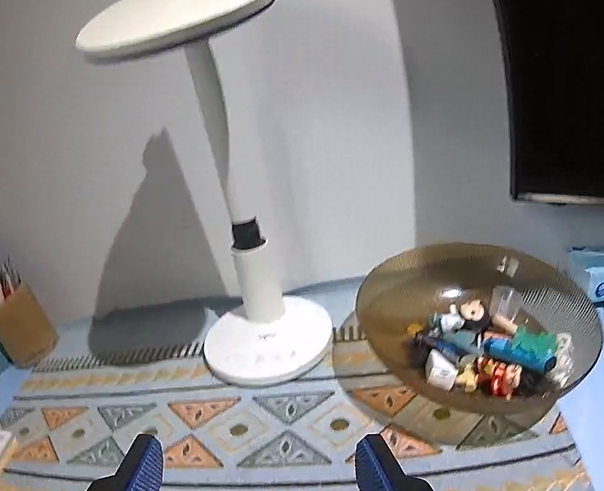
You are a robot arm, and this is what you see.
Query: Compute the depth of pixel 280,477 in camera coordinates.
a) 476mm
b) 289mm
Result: b) 289mm
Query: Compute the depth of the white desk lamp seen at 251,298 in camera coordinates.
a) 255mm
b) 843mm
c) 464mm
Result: c) 464mm
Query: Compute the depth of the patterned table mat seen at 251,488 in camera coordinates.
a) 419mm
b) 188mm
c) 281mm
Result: c) 281mm
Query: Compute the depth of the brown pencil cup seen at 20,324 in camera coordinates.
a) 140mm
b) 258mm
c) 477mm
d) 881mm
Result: c) 477mm
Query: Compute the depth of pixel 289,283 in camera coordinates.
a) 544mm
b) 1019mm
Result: a) 544mm
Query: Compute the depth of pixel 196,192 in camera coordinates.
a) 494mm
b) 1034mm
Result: a) 494mm
